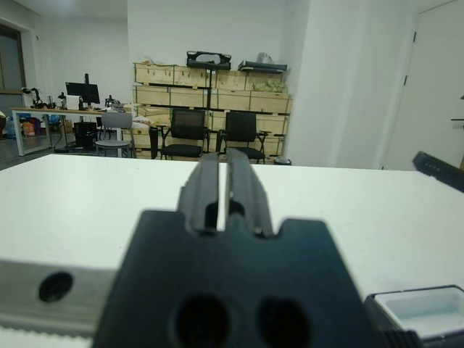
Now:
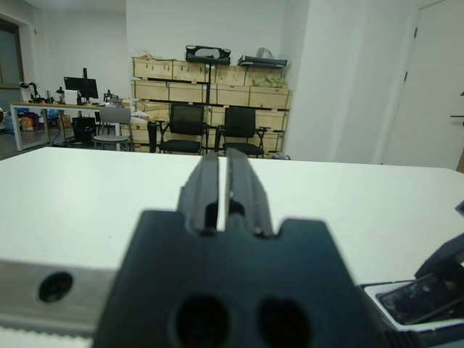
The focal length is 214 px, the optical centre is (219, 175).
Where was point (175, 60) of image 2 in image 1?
[176, 66]
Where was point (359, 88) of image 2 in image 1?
[359, 92]
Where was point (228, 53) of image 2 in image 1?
[228, 58]
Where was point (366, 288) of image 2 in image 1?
[377, 296]
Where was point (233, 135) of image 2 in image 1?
[234, 140]
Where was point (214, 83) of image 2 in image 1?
[215, 87]
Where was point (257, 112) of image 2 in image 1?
[257, 116]
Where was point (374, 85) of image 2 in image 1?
[374, 89]
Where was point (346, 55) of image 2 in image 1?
[346, 60]
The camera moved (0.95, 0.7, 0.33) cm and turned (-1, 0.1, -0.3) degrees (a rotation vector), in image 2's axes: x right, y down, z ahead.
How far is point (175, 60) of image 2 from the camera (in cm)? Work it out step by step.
Match in image 1: (176, 66)
Lens distortion: small
Without the rotation = (176, 66) rotated by (1, -0.1, 0.3) degrees = (176, 61)
Shift in x = 176 - 175 = 1 px, too small to triangulate
Depth: about 289.7 cm
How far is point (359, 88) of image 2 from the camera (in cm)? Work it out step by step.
Match in image 1: (359, 92)
Lens distortion: small
Without the rotation = (359, 92) rotated by (1, -0.1, 0.3) degrees = (360, 89)
Shift in x = 360 - 359 = 1 px, too small to triangulate
Depth: about 237.4 cm
